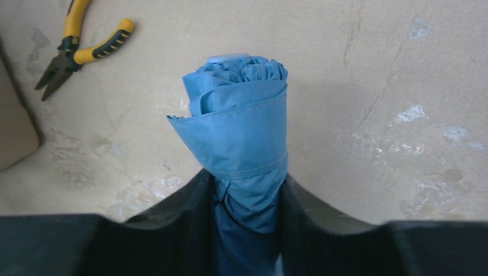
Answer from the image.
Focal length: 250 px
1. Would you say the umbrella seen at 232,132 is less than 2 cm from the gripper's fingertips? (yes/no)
No
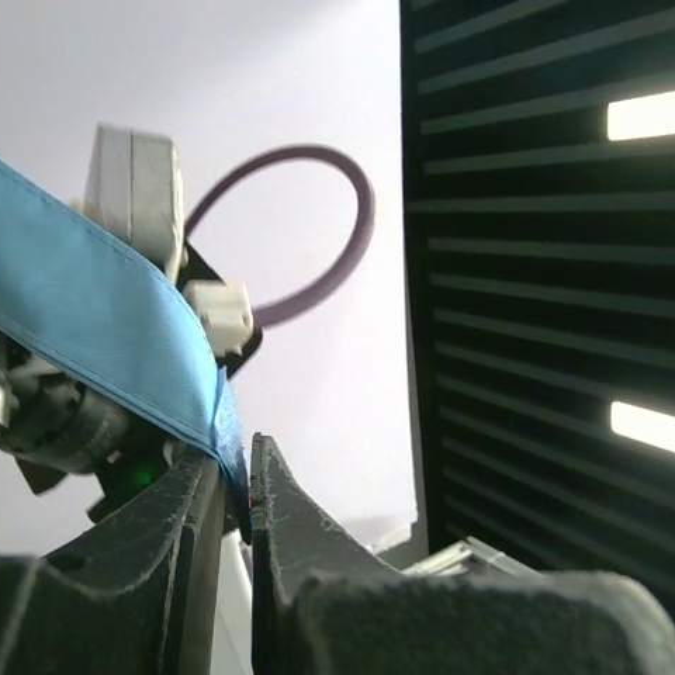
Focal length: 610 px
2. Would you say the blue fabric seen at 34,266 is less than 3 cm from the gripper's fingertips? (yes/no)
No
